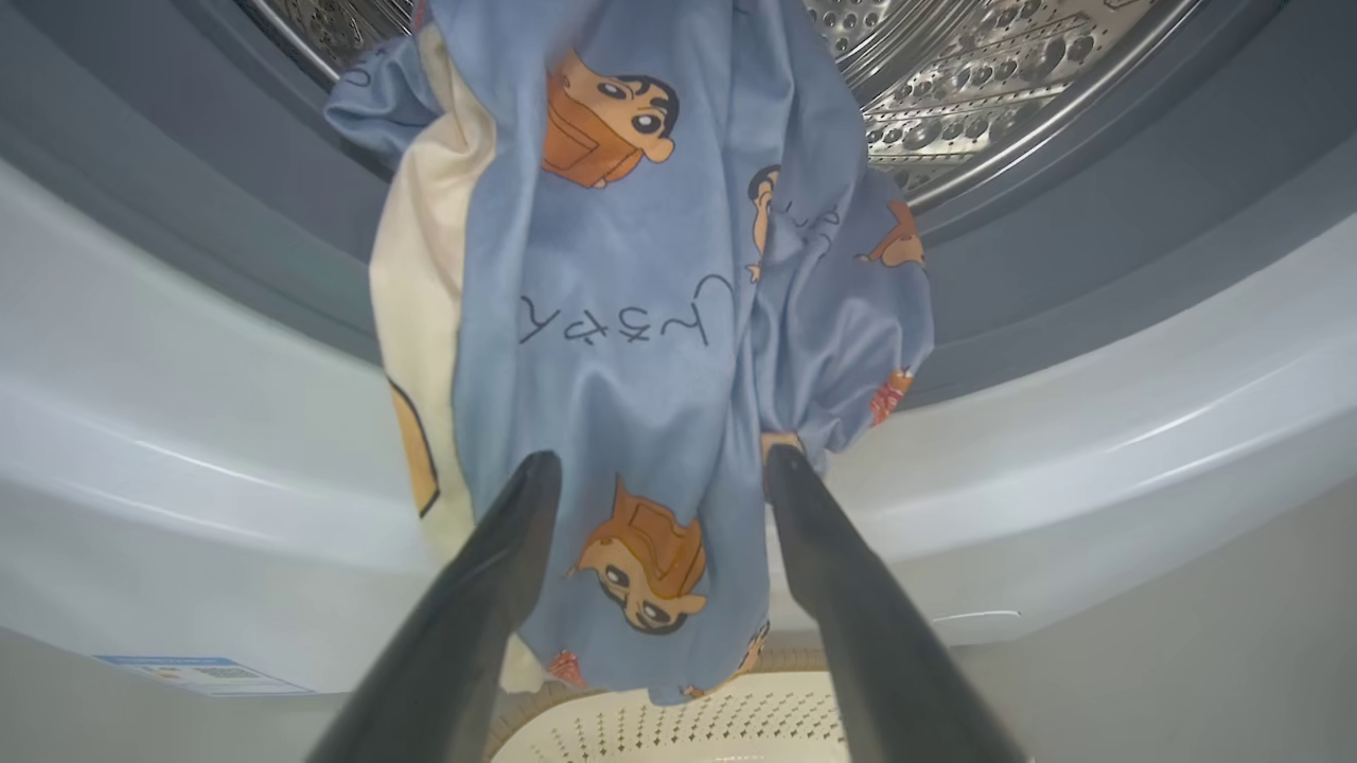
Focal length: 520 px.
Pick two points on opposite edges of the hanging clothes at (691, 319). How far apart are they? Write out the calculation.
Physical size ≈ 14.5 cm
Edge pixels: (394, 388), (923, 266)
Apparent size = √((923 - 394)² + (388 - 266)²) = 543 px
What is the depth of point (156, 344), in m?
0.111
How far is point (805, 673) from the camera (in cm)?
27.9
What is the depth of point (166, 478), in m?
0.136
